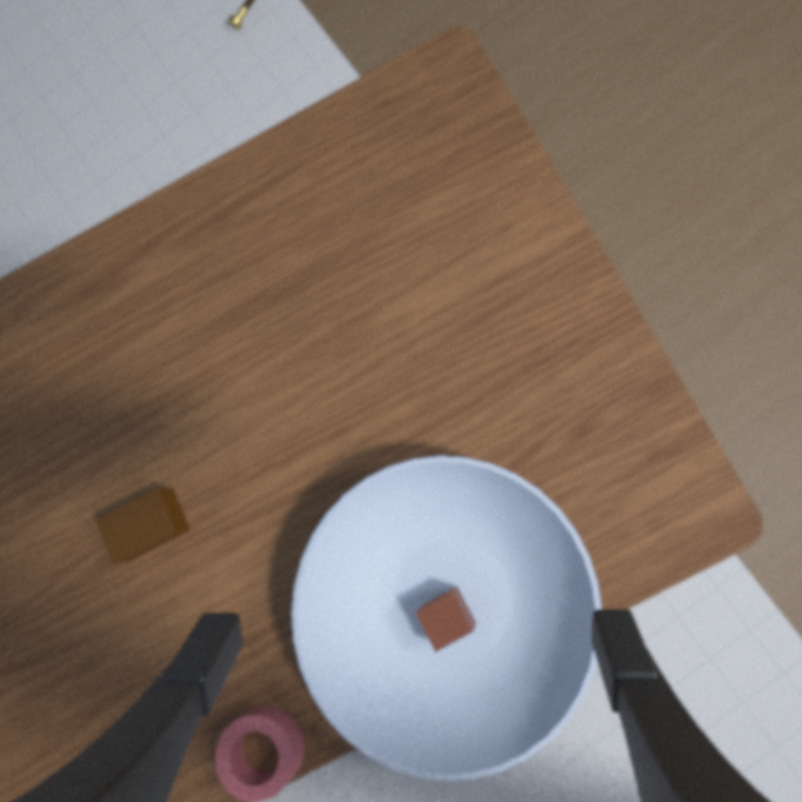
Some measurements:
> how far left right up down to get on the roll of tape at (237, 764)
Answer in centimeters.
Left by 13.3 centimetres; down by 26.4 centimetres
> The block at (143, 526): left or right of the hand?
Left
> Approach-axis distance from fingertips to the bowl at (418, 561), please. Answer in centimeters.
27.7 centimetres
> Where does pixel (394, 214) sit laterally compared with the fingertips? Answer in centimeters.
Left by 4.0 centimetres
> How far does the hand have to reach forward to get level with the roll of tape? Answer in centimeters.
23.0 centimetres
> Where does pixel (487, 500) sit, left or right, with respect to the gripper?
Right
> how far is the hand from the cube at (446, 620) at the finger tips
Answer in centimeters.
28.8 centimetres
